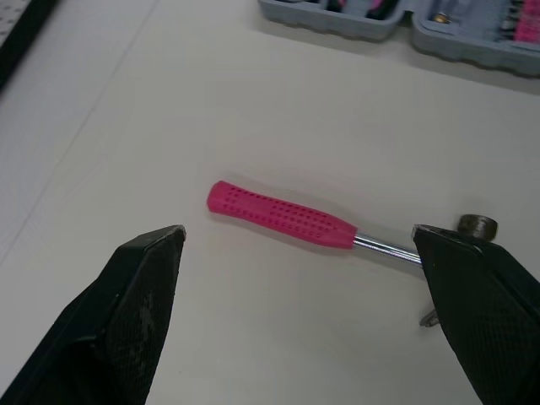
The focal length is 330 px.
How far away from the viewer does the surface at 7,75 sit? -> Roughly 12.2 in.
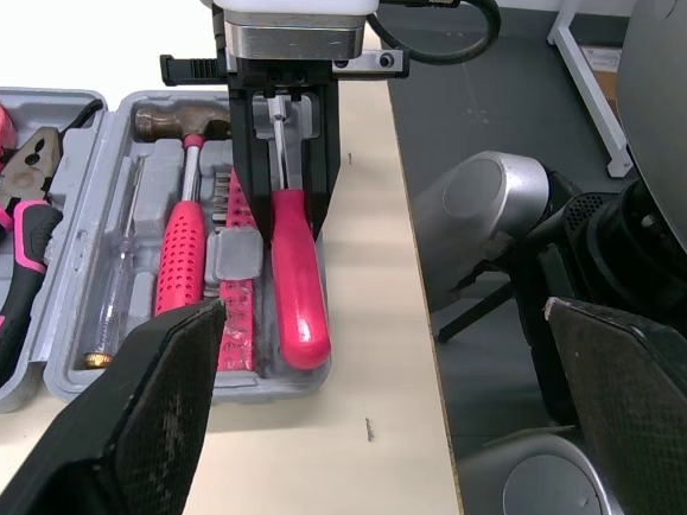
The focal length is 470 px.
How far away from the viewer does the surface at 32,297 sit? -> Roughly 8.3 in.
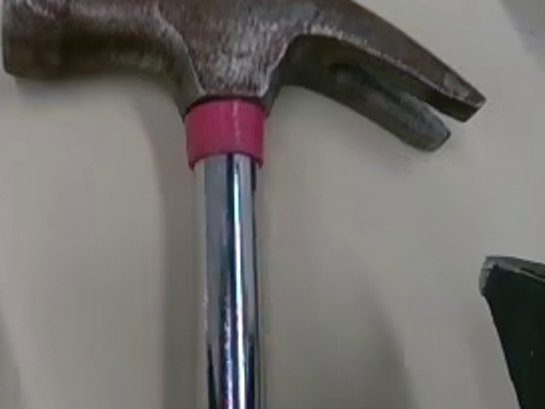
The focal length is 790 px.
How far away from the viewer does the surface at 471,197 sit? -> Roughly 5.3 in.
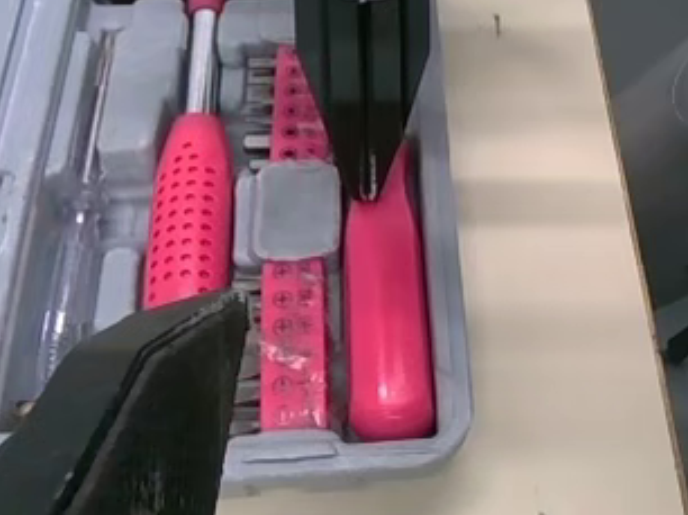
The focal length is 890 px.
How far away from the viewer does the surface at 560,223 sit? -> Roughly 10.1 in.
